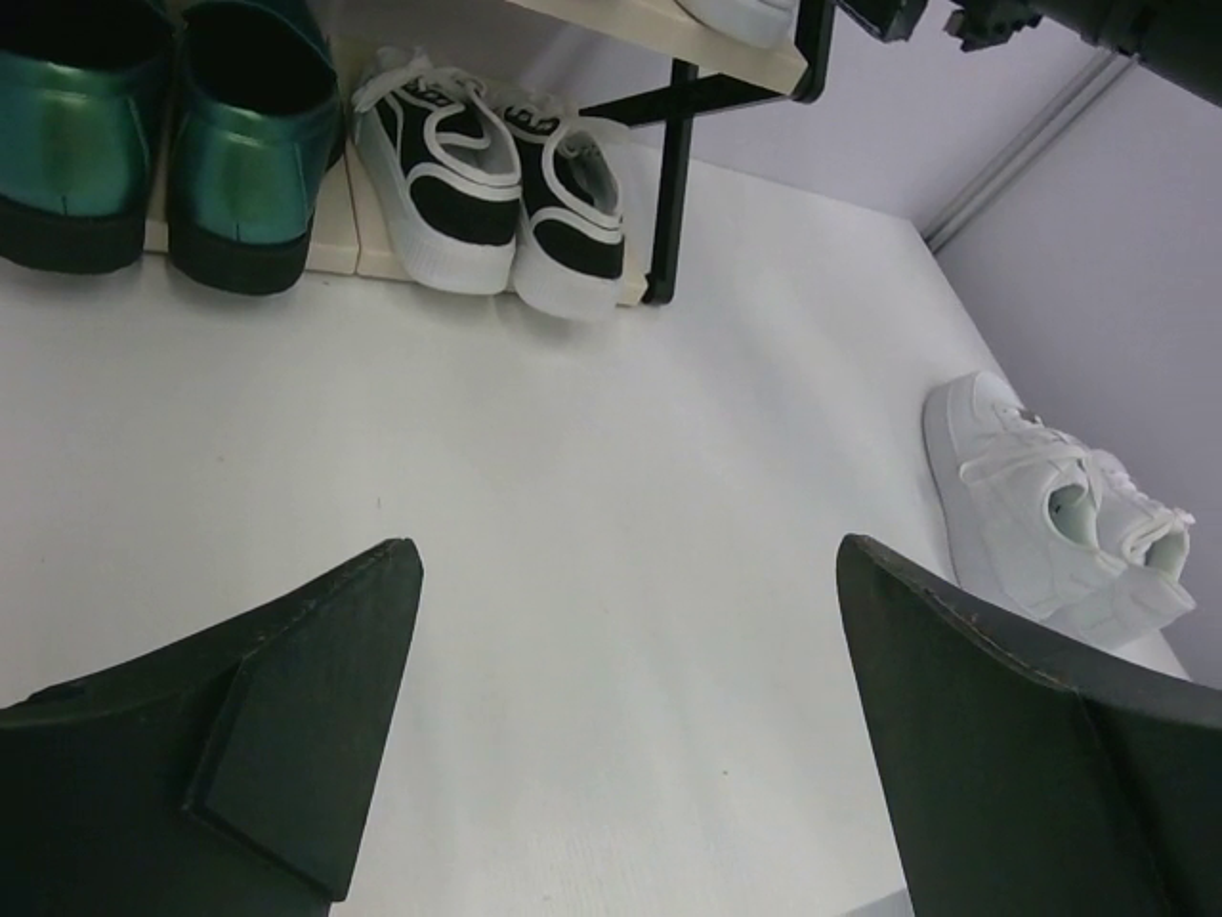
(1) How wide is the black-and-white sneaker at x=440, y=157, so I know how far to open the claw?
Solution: 97 millimeters
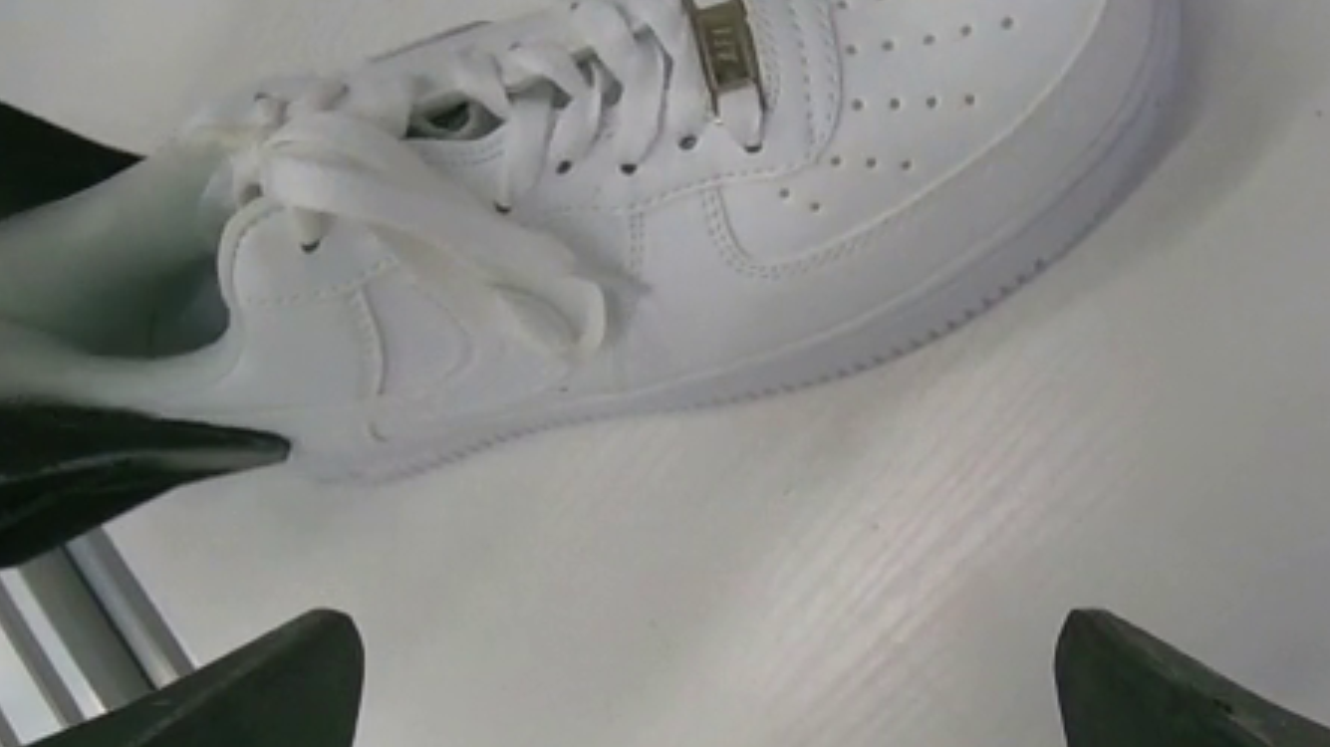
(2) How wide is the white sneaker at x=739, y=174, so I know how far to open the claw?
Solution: 93 millimeters
